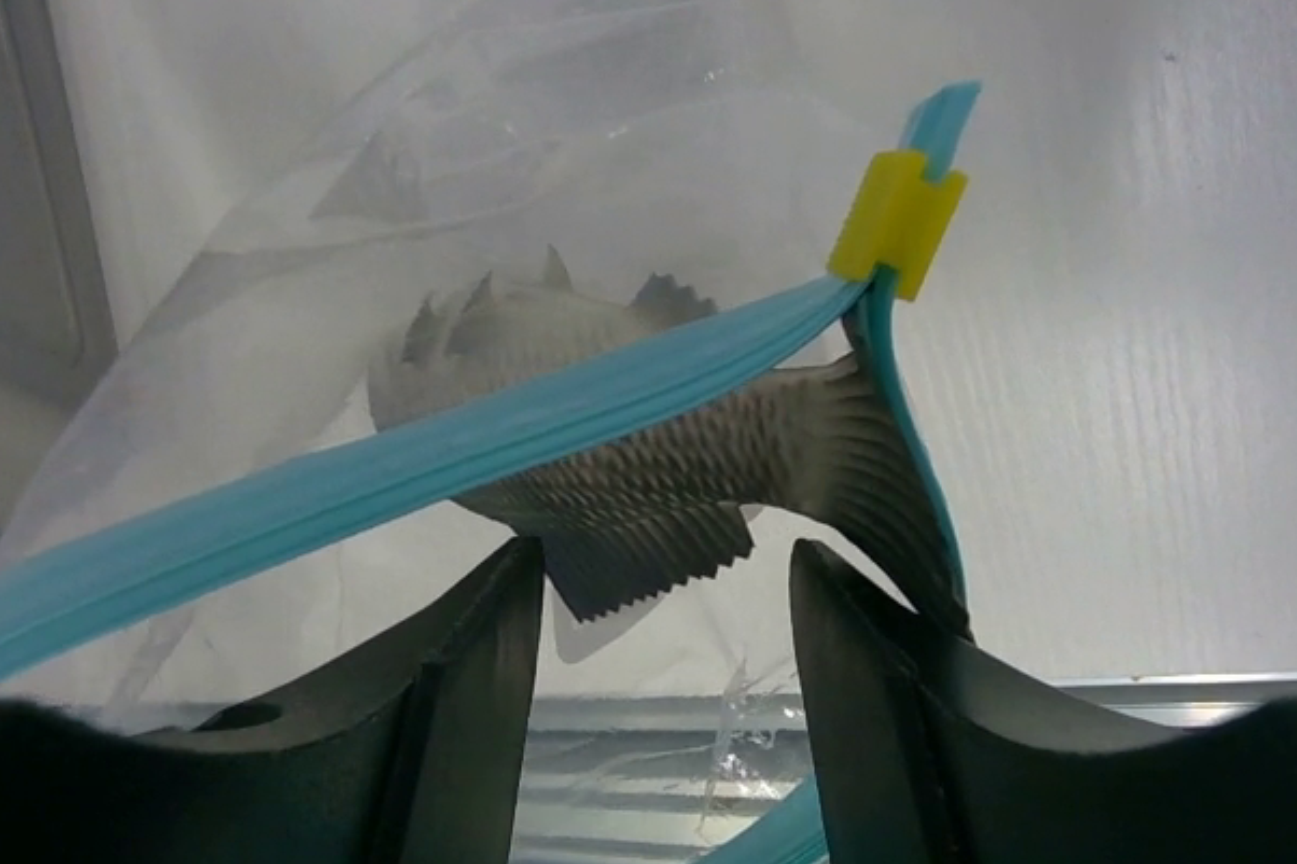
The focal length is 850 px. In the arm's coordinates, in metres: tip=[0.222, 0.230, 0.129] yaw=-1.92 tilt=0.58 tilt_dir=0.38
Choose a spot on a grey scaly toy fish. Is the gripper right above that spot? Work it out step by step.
Grey scaly toy fish: at (634, 516)
Where the gripper would land: (664, 560)
Gap right in the picture ≈ -0.002 m
Gap up in the picture ≈ 0.013 m
Picture right, in the arm's axes = (cos(yaw), sin(yaw)) = (cos(-1.92), sin(-1.92)) = (-0.342, -0.940)
Picture up, in the arm's axes = (-sin(yaw), cos(yaw)) = (0.940, -0.342)
Move = gap right * picture right + gap up * picture up = -0.002 * (-0.342, -0.940) + 0.013 * (0.940, -0.342) = (0.013, -0.003) m
Goal = tip + move = (0.222, 0.230) + (0.013, -0.003) = (0.235, 0.227) m
Length of the move = sqrt(0.013^2 + (-0.003)^2) = 0.013 m
Lined up (within 0.02 m)? 0.013 < 0.02, so yes
